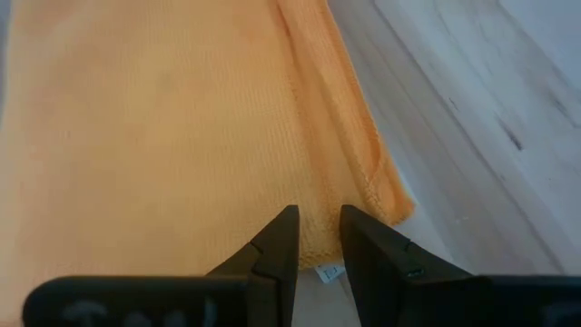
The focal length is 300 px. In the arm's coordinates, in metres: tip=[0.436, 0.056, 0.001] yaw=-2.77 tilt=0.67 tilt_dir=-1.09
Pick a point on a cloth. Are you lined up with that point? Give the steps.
Cloth: at (188, 123)
Spot straight below the gripper: (319, 217)
Error right in the image ≈ -0.058 m
Error up in the image ≈ 0.042 m
Image right, in the arm's axes = (cos(yaw), sin(yaw)) = (cos(-2.77), sin(-2.77)) = (-0.932, -0.363)
Image up, in the arm's axes = (-sin(yaw), cos(yaw)) = (0.363, -0.932)
Move = error right · image right + error up · image up = -0.058 · (-0.932, -0.363) + 0.042 · (0.363, -0.932) = (0.069, -0.018) m
Goal = tip + move = (0.436, 0.056) + (0.069, -0.018) = (0.505, 0.038) m
Distance to move = √(0.069² + (-0.018)²) = 0.071 m
Lined up (within 0.02 m)? 0.071 ≥ 0.02, so no
